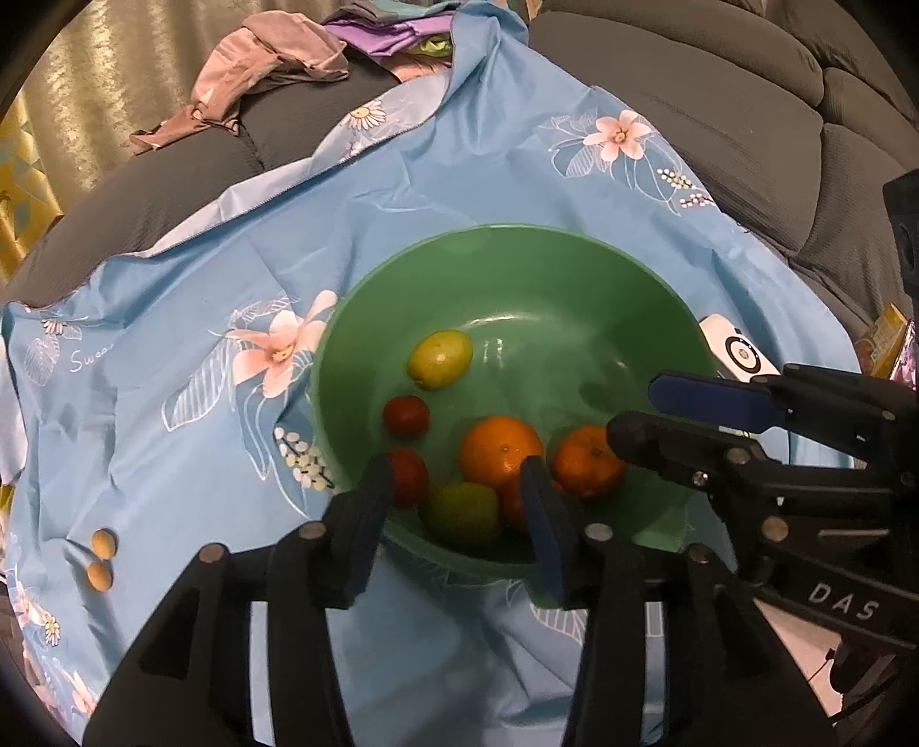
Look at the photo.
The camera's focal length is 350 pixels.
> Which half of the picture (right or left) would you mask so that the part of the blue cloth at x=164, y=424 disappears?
left
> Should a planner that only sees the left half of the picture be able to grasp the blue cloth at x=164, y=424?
yes
